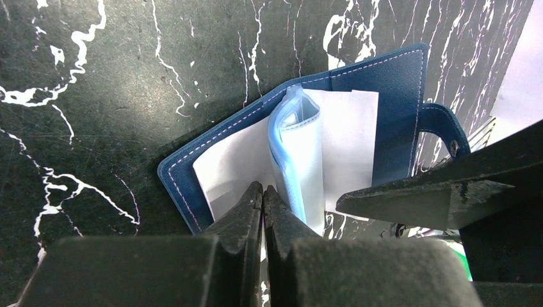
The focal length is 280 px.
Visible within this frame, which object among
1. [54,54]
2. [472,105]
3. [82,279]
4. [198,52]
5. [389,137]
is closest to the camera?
[82,279]

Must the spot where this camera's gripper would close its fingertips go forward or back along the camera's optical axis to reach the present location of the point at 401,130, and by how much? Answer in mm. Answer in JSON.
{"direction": "forward", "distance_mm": 21}

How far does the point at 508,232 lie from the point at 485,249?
1.5 centimetres

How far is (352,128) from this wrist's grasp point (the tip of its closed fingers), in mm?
60

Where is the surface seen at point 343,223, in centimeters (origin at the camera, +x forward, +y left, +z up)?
(26.0, -7.2, -6.3)

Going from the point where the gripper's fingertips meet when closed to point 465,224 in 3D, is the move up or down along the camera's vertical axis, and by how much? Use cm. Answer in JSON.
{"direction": "down", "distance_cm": 2.1}

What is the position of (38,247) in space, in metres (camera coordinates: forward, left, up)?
(0.095, 0.079, -0.032)

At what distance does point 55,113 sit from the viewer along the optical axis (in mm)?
85

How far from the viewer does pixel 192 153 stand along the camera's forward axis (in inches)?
4.67

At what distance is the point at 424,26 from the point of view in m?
0.23

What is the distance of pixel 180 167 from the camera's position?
117mm

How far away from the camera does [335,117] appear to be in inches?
5.97

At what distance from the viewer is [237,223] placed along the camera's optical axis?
89 mm

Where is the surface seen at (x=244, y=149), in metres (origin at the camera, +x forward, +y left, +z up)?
(0.136, 0.011, 0.003)

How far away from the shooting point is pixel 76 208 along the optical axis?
0.10 meters

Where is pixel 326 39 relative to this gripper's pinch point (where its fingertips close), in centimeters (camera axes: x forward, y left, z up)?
(0.5, -3.6, 8.3)

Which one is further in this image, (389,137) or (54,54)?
(389,137)

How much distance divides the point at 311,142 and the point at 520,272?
11.2 centimetres

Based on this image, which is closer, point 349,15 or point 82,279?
point 82,279

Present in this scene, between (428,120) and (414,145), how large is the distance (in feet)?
0.06

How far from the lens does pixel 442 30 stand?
0.26 meters

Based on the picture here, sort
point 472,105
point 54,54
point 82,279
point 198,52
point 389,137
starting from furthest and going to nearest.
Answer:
point 472,105, point 389,137, point 198,52, point 54,54, point 82,279

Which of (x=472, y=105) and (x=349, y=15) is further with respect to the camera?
(x=472, y=105)

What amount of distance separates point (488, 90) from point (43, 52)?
0.60m

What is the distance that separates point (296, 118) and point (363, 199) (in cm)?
5.6

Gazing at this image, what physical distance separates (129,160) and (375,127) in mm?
124

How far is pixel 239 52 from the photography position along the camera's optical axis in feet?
0.40
